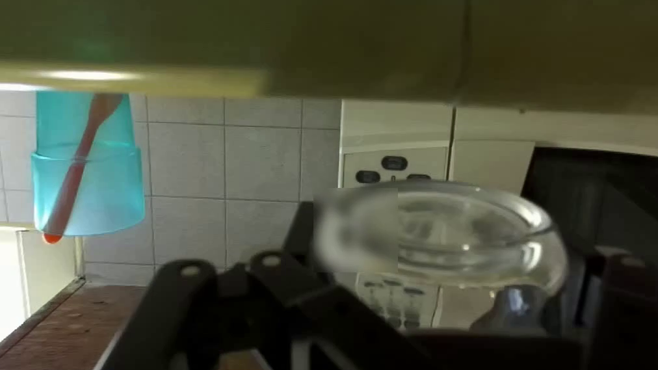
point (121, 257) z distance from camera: 0.732 m
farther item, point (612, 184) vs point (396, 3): Point (612, 184)
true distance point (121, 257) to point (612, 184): 0.660 m
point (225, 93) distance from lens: 0.109 m
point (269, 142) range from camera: 0.679 m
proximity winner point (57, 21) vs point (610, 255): Point (57, 21)
